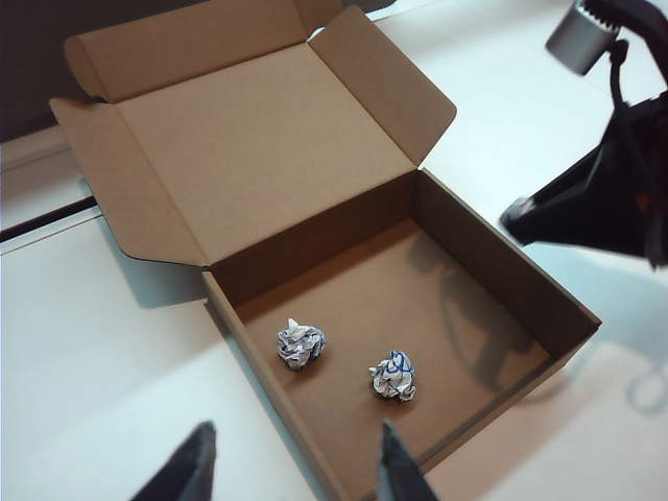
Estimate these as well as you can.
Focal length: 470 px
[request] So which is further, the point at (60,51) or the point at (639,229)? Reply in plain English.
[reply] That would be the point at (60,51).
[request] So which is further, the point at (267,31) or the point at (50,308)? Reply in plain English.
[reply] That would be the point at (267,31).
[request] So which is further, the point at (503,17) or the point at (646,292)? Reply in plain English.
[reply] That would be the point at (503,17).
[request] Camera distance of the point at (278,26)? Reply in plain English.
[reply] It's 18.1 inches away.
